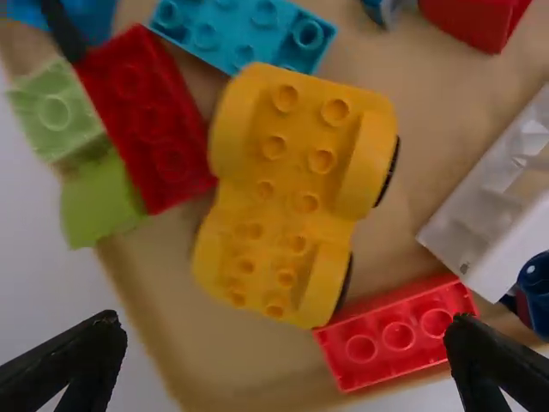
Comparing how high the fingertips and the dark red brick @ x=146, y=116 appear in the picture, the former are lower.
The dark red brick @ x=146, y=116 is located 0.094 m from the end effector's fingertips.
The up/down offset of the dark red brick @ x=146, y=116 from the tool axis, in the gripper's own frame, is 0.048 m up.
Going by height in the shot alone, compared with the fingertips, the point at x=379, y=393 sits lower.
